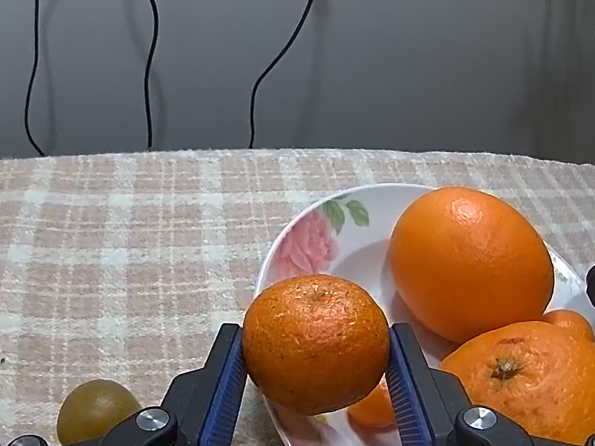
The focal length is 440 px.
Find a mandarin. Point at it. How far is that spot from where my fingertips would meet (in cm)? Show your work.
Where the fingertips would meet: pixel (315, 338), depth: about 13.1 cm
Mandarin: pixel (315, 343), depth: about 10.0 cm
Ahead = object depth - fingertip depth = 10.0 - 13.1 = -3.1 cm
Right of the fingertips: about 0.0 cm
Down from the fingertips: about -0.7 cm
Distance = sqrt(ahead^2 + right^2 + down^2) = sqrt((-3.1)^2 + 0.0^2 + (-0.7)^2) = 3.2 cm
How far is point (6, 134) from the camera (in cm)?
37.8
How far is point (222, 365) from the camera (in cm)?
9.7
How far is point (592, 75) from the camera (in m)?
0.548
